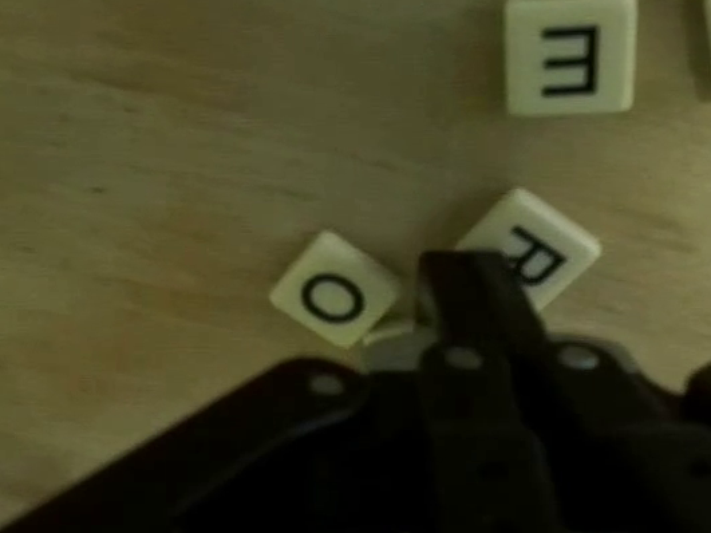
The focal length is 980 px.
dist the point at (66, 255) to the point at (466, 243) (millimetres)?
76 mm

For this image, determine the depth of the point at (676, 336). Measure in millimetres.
182 mm

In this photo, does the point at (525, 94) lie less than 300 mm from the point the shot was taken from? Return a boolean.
true

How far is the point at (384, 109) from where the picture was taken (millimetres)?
162 mm

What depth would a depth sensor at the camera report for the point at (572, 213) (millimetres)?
170 mm

